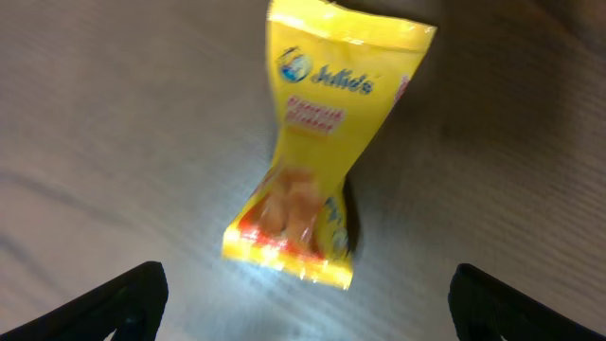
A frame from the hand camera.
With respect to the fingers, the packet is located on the right.
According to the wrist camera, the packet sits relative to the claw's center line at 61 mm up.
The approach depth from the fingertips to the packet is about 58 mm.
